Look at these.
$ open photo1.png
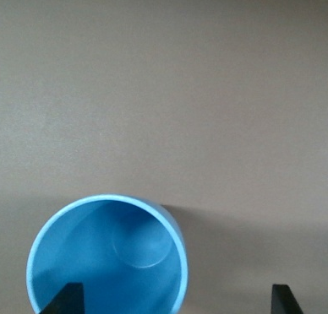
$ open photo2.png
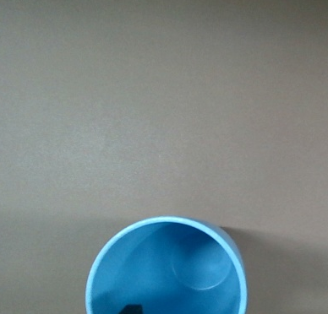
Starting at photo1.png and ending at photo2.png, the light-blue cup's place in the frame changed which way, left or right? right
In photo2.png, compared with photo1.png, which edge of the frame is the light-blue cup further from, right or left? left
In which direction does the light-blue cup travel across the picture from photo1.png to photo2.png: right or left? right
